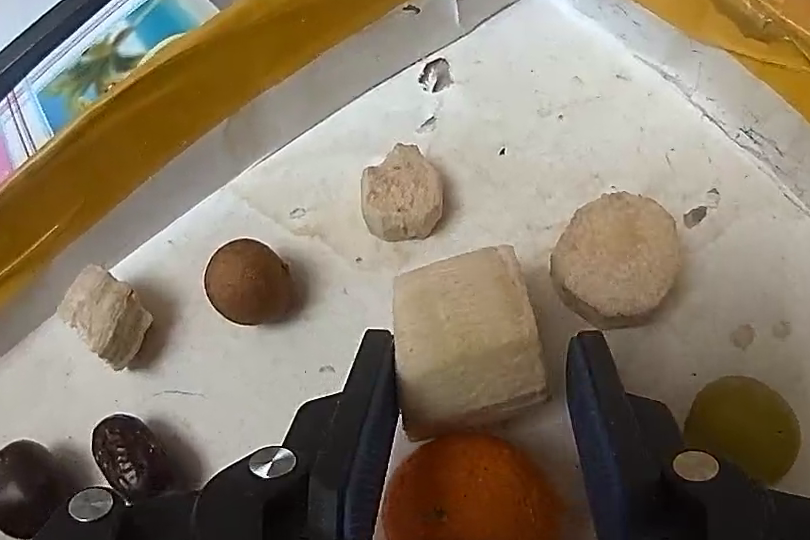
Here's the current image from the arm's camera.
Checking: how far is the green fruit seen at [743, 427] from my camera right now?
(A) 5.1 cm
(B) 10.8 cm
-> B
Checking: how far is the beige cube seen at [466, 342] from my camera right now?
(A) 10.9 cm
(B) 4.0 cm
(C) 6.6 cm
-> A
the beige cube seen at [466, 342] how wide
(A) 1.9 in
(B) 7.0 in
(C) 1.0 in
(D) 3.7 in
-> C
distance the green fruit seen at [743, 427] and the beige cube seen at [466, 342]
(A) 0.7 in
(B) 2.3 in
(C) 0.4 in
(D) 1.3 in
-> B
